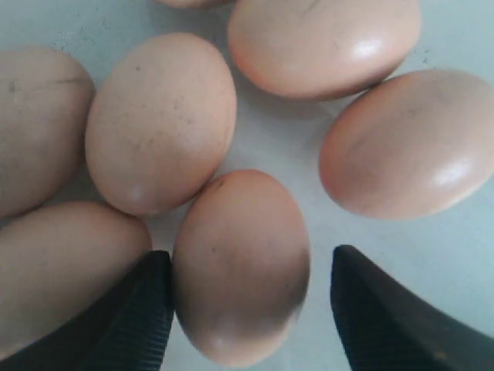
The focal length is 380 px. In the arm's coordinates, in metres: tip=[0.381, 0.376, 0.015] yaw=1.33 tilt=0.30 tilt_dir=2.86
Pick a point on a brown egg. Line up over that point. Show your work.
Brown egg: at (242, 254)
Going straight down, the gripper lands at: (250, 276)
Offset right in the image ≈ -0.003 m
Offset up in the image ≈ 0.012 m
Image right, in the arm's axes = (cos(yaw), sin(yaw)) = (cos(1.33), sin(1.33)) = (0.238, 0.971)
Image up, in the arm's axes = (-sin(yaw), cos(yaw)) = (-0.971, 0.238)
Move = offset right × image right + offset up × image up = -0.003 × (0.238, 0.971) + 0.012 × (-0.971, 0.238) = (-0.012, 0.000) m
Goal = tip + move = (0.381, 0.376) + (-0.012, 0.000) = (0.369, 0.376) m
Distance to move = √((-0.012)² + 0.000²) = 0.012 m
Already lined up (within 0.02 m)? 0.012 < 0.02, so yes
